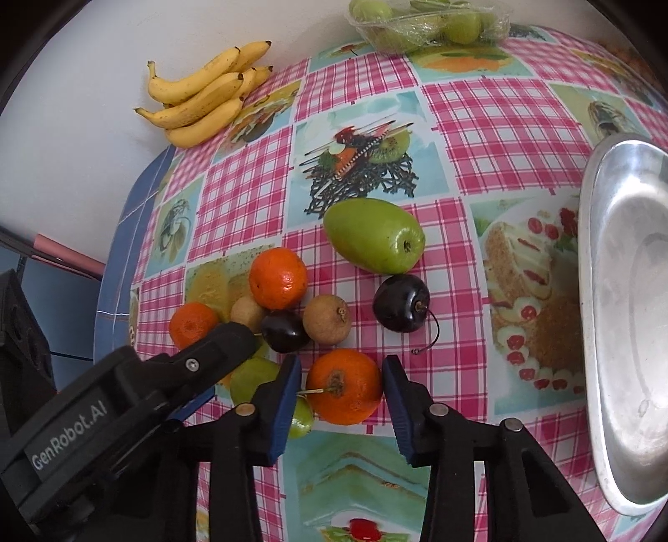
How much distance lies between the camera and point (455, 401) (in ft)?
0.357

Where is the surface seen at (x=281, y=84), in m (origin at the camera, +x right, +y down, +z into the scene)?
(-0.080, -0.292, 0.261)

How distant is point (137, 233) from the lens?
1.132 ft

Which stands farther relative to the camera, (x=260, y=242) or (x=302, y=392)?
(x=260, y=242)

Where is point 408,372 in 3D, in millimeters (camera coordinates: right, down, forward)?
(36, 40, 123)

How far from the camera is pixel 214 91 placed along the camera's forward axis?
22.7 centimetres

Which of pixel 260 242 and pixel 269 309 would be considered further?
pixel 260 242

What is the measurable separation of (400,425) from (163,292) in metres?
0.276

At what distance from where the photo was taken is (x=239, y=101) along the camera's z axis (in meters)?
0.258

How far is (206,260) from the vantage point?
0.213 meters

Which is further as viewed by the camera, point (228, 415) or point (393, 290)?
point (393, 290)

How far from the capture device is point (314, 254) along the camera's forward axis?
6.46 inches

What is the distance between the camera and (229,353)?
102 mm

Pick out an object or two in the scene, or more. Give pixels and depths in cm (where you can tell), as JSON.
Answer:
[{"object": "stalk", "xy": [315, 390], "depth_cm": 10.5}, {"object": "long green fruit", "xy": [373, 235], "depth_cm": 11.3}, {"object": "steel plate", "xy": [589, 249]}]

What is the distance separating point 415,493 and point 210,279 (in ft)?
0.719

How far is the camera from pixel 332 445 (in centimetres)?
12.9

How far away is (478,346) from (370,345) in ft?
0.187

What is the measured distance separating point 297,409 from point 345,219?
9.6cm
